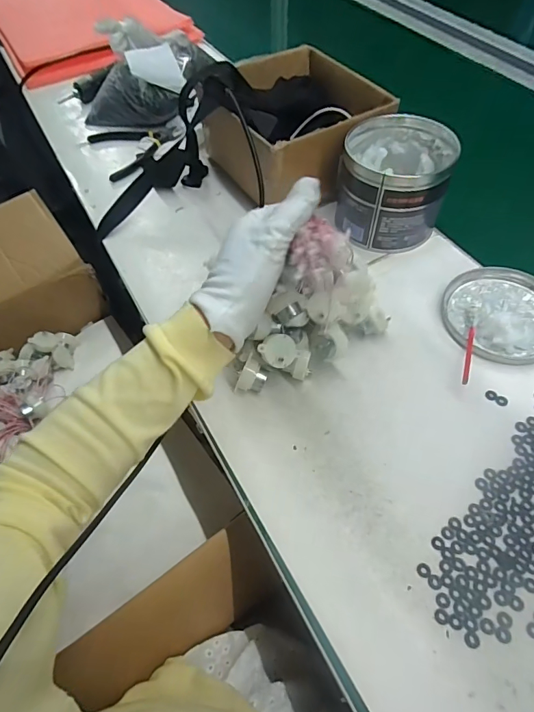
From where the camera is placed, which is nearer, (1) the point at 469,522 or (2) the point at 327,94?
(1) the point at 469,522

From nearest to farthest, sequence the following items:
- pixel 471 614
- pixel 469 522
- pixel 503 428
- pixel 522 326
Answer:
1. pixel 471 614
2. pixel 469 522
3. pixel 503 428
4. pixel 522 326

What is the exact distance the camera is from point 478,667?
27.9cm

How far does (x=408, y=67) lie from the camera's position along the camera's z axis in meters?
0.922

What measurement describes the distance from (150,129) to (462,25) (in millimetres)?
699

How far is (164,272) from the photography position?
1.764 ft

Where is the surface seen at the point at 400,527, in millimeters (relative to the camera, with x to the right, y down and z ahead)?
(113, 145, 338)

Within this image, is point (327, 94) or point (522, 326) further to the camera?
point (327, 94)

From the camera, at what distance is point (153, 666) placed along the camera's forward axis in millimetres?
409

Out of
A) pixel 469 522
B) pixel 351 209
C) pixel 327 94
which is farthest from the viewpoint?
pixel 327 94

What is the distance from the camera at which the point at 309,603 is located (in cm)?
30.9

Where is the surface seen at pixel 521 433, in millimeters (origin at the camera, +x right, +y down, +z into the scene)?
(237, 73, 382)

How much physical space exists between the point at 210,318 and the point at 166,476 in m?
0.288

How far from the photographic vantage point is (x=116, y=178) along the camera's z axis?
0.627m

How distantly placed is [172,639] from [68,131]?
30.35 inches

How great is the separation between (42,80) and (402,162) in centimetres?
69.9

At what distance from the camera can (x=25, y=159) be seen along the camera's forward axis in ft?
4.268

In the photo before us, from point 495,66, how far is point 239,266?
78.5 cm

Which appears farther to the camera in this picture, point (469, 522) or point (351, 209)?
point (351, 209)

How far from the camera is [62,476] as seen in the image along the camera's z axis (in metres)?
0.297

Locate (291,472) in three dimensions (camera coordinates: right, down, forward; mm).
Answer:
(22, 106, 368)

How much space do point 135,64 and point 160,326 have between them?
0.539 meters

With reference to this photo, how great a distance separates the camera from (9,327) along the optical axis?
596mm
